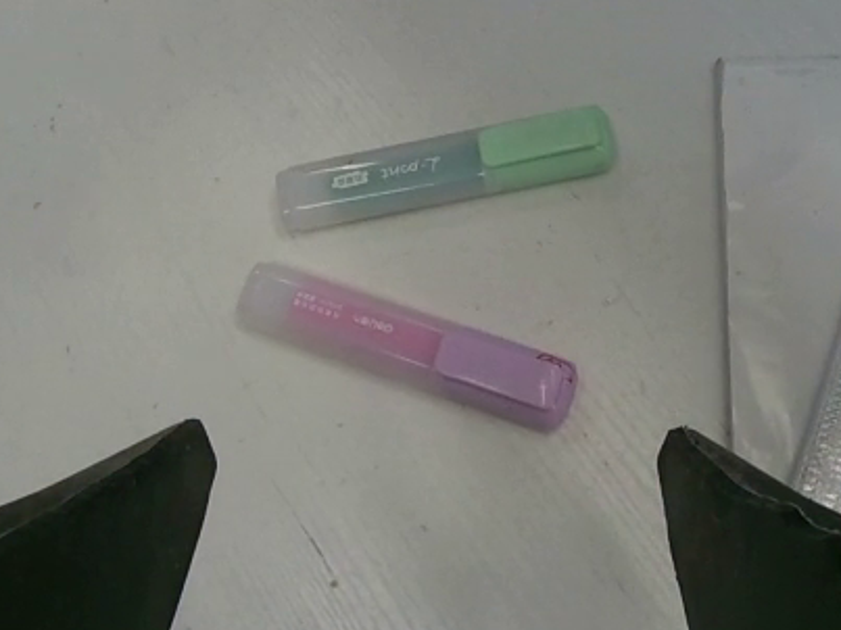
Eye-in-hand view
Physically, the green highlighter near (554, 147) is about 11.7 cm in length.
Physically, the purple highlighter near (520, 384) is about 11.7 cm in length.
In camera coordinates, the green highlighter near (554, 147) has a depth of 27.5 cm.
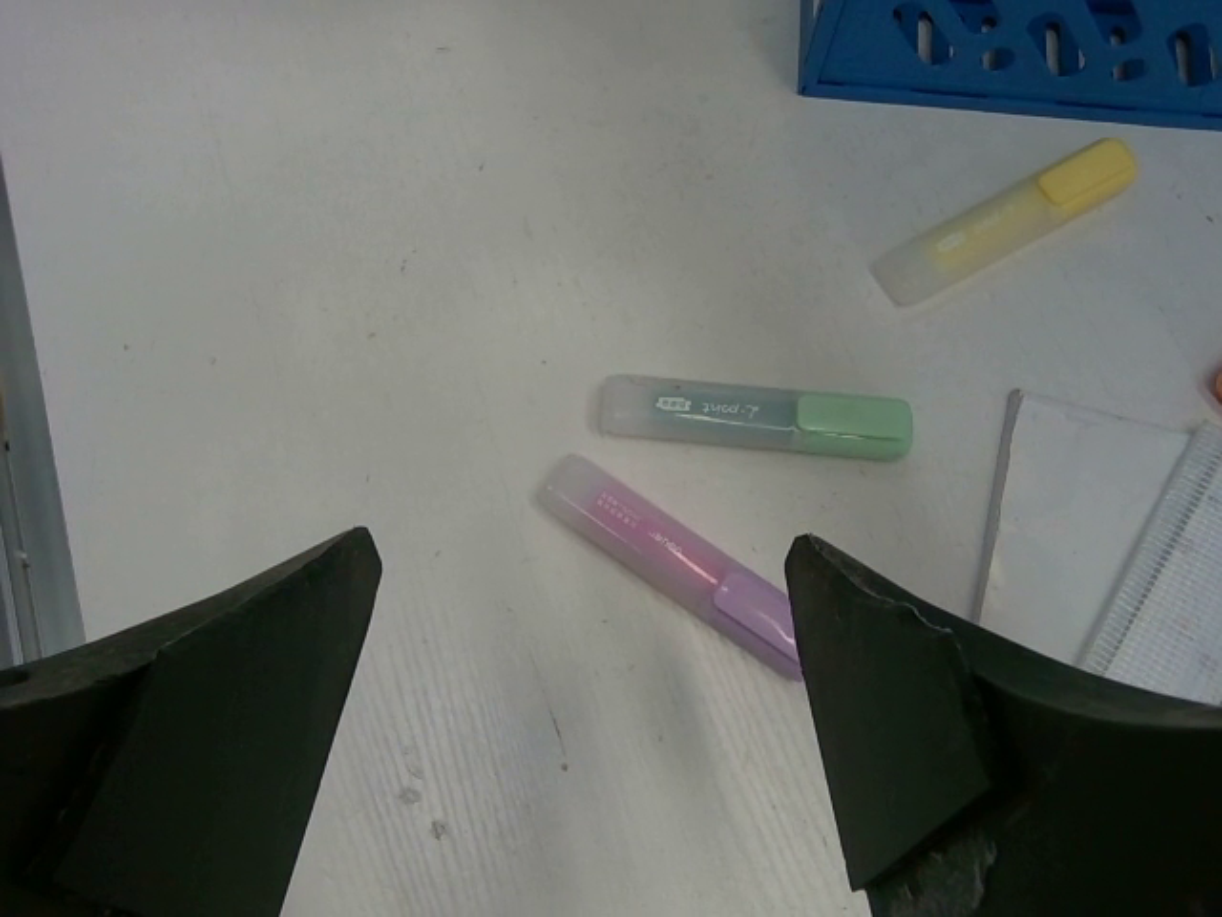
In camera coordinates, the green highlighter near (655, 409) has a depth of 28.2 cm.
